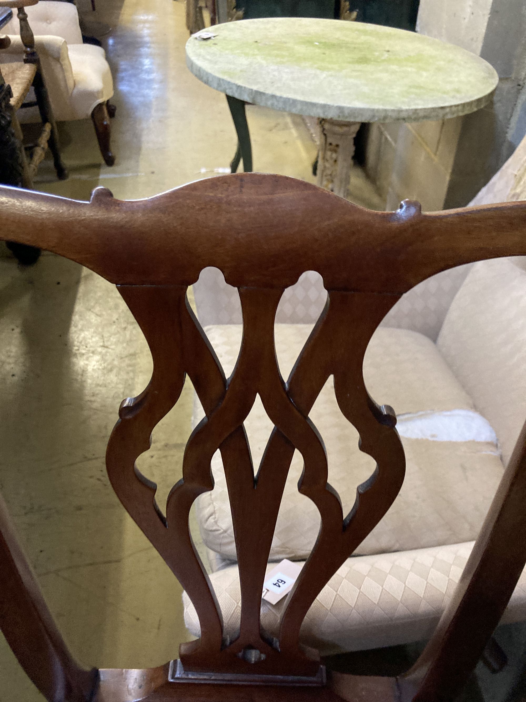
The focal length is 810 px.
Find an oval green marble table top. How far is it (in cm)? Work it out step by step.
Location: (340, 70)
Edge pixels: (186, 53), (496, 85)
Span in pixels = √((496 - 186)² + (85 - 53)²) = 312 px
Physical span ≈ 73.4 cm
Depth = focal length × physical span / span in pixels = 810 × 73.4 / 312 = 190.6 cm
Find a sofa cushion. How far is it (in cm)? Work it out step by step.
Location: (430, 461)
Edge pixels: (215, 455), (495, 446)
Span in pixels = √((495 - 215)² + (455 - 446)²) = 280 px
Physical span ≈ 47.5 cm
Depth = focal length × physical span / span in pixels = 810 × 47.5 / 280 = 137.4 cm
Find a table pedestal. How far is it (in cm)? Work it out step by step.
Location: (336, 155)
Edge pixels: (334, 192), (338, 119)
Span in pixels = √((338 - 334)² + (192 - 119)²) = 73 px
Physical span ≈ 19.8 cm
Depth = focal length × physical span / span in pixels = 810 × 19.8 / 73 = 219.7 cm
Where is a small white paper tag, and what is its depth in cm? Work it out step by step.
Location: (281, 580)
Edge pixels: (266, 601), (294, 563)
Span in pixels = √((294 - 266)² + (601 - 563)²) = 47 px
Physical span ≈ 7.0 cm
Depth = focal length × physical span / span in pixels = 810 × 7.0 / 47 = 120.6 cm
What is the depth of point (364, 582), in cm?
119.8
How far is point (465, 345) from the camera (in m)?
1.486
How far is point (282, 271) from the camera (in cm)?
95.2
